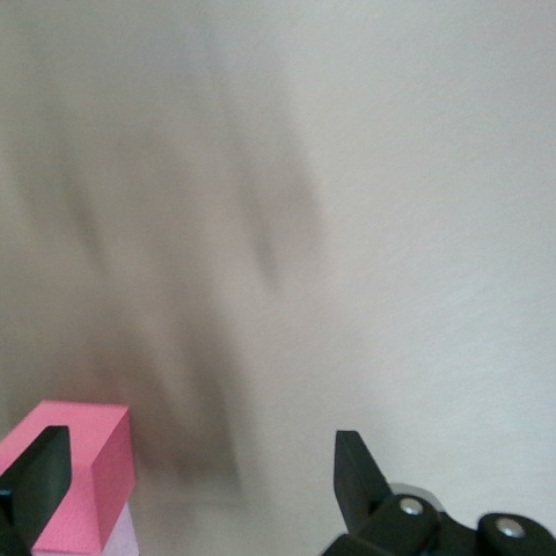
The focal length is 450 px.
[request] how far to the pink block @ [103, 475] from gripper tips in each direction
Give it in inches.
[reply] 2.3 inches to the left; 1.9 inches down; 2.9 inches forward.
